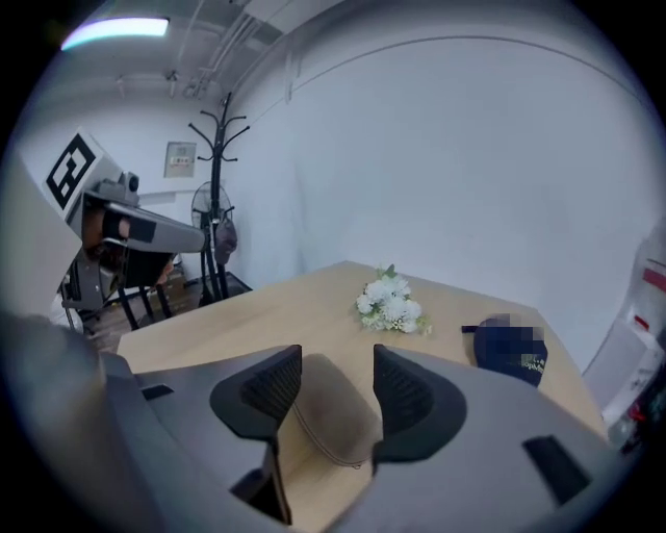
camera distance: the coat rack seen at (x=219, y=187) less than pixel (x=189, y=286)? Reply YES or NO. YES
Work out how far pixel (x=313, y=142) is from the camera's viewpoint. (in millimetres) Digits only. 991
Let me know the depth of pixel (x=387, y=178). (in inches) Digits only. 29.8
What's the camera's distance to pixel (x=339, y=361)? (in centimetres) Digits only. 28.2
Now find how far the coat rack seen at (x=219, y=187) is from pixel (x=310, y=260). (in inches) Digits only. 32.8
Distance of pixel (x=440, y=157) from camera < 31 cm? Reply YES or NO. NO
